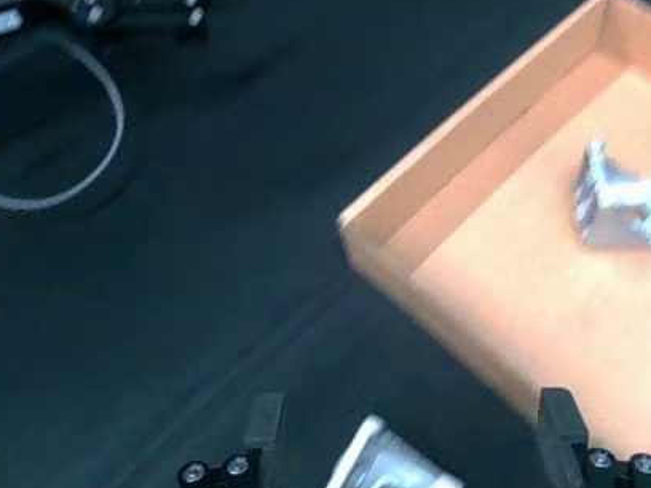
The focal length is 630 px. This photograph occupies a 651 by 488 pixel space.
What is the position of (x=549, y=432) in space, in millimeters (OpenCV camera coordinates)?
(54, 46, 152)

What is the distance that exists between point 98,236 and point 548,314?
230mm

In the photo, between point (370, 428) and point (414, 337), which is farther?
point (414, 337)

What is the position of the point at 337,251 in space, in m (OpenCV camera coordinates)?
(0.006, 0.003, 0.315)

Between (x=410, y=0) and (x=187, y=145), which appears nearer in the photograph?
(x=187, y=145)

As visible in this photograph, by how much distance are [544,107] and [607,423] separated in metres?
0.17

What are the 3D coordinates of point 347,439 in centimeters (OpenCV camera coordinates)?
(0.9, 8.2, 27.0)

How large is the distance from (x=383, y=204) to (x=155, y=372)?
5.11 inches

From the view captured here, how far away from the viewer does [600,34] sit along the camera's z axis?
34.3cm

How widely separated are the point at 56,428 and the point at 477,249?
20.8 cm

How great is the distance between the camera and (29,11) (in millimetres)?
269

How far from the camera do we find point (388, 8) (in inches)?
15.62

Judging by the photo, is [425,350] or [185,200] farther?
[185,200]

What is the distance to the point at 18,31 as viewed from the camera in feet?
0.90

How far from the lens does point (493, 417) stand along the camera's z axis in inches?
10.43

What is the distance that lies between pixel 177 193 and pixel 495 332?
0.18 metres

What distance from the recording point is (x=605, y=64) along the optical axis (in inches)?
13.66

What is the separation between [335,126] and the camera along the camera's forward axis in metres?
0.35

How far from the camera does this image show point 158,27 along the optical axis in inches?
10.97

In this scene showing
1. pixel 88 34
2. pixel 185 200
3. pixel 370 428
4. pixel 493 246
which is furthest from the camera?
pixel 185 200

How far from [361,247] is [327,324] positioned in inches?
1.68

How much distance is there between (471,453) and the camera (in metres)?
0.26

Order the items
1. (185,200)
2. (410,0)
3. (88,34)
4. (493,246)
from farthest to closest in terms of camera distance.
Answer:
(410,0), (185,200), (493,246), (88,34)
